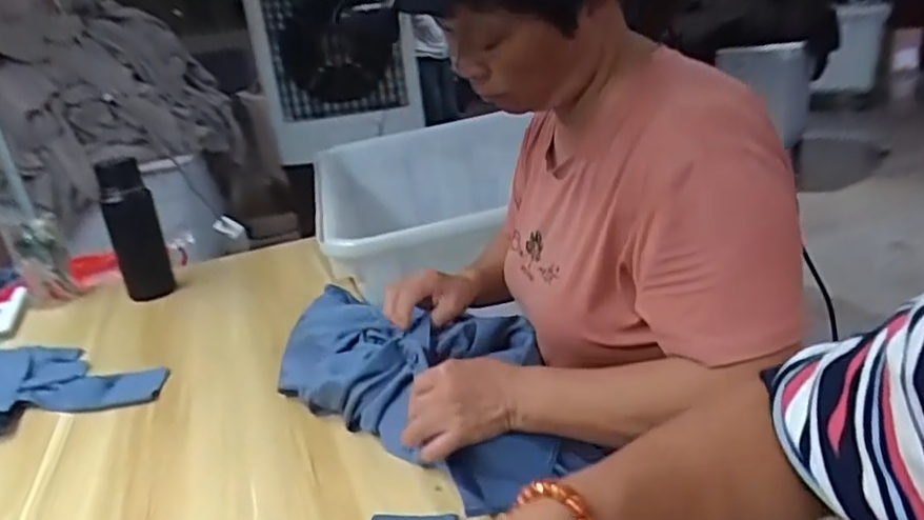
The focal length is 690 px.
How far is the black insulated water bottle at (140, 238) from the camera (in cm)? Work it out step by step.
Edges: (114, 159), (154, 299)
Real span ≈ 25.4 cm
Apparent span = √((154 - 114)² + (299 - 159)²) = 146 px
Depth = focal length · real span / apparent span = 690 · 25.4 / 146 = 120.0 cm
